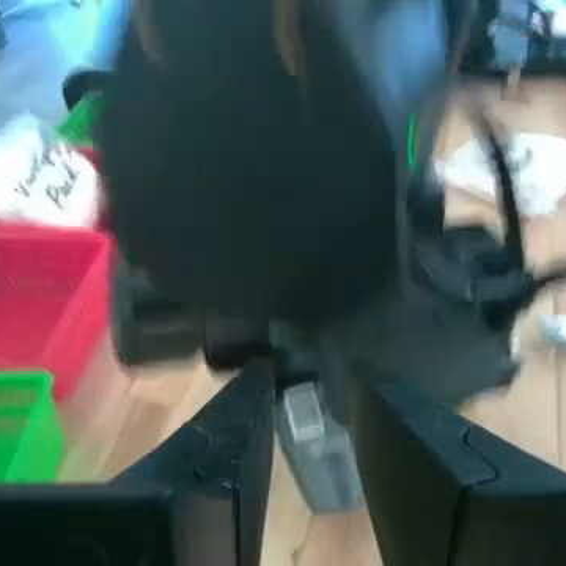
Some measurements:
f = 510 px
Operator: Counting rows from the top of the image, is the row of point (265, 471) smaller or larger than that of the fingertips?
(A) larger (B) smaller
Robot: A
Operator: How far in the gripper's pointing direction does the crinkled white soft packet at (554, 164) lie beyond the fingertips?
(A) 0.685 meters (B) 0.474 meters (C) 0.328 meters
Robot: C
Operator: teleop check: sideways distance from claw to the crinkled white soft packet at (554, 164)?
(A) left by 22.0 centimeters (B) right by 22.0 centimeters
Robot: B
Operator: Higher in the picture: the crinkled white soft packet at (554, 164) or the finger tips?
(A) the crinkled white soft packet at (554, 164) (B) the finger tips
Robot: A
